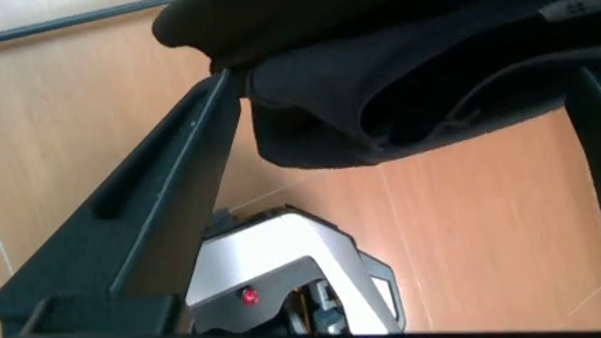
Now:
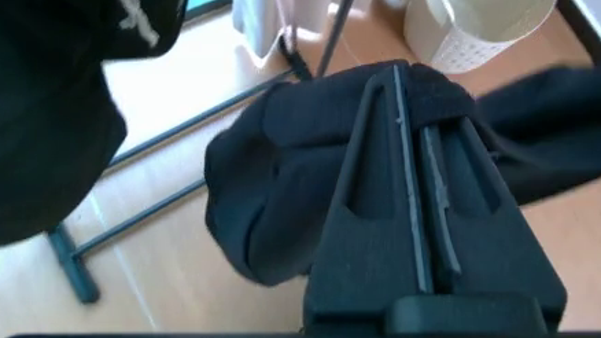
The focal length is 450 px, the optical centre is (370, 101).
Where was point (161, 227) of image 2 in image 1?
[6, 62]
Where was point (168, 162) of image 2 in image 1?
out of view
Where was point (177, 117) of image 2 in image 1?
out of view
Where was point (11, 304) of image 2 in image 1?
out of view
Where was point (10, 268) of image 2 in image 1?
out of view
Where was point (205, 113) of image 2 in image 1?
out of view
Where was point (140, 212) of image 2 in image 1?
out of view
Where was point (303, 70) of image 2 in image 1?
out of view
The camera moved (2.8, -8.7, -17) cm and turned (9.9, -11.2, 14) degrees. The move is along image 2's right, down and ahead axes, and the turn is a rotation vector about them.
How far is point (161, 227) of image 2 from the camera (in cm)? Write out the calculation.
Match in image 1: (6, 62)
Lens distortion: small
With the camera's turn undone = (6, 62) rotated by (-9.9, 11.2, -14) degrees = (138, 209)
Parallax in x = 138 − 161 = -23 px
Pixels from centre = 138 − 370 = -232 px
Depth = (focal length × move right − pixels from centre × move ahead) / parallax = (450 × 2.8 − (-232) × (-17)) / (-23) = (1260 − 3944) / (-23) = -2684 / (-23) = 116.7 cm
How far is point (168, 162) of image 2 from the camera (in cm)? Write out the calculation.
Match in image 1: out of view, so can't triangulate
Depth ≈ 121.4 cm
